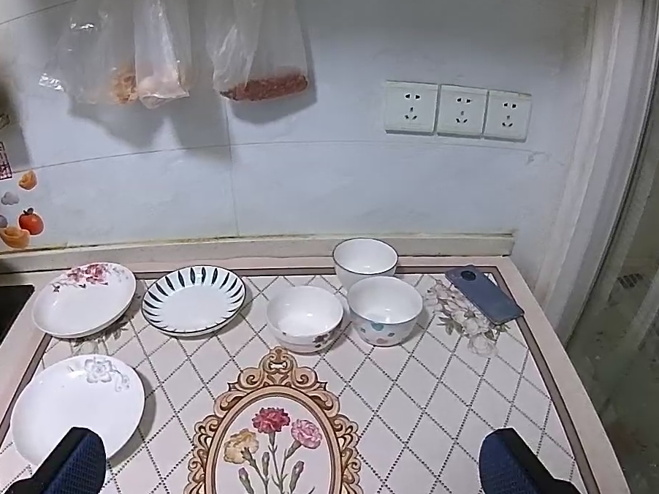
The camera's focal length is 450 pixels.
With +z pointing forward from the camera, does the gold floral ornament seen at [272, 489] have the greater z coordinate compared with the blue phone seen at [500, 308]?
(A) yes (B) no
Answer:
(B)
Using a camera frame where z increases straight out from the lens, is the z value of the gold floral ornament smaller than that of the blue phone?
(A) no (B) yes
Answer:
(B)
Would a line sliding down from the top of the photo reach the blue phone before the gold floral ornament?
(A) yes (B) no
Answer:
(A)
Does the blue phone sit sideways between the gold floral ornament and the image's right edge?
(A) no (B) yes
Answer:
(B)
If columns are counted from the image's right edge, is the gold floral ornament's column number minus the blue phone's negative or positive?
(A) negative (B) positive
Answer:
(B)
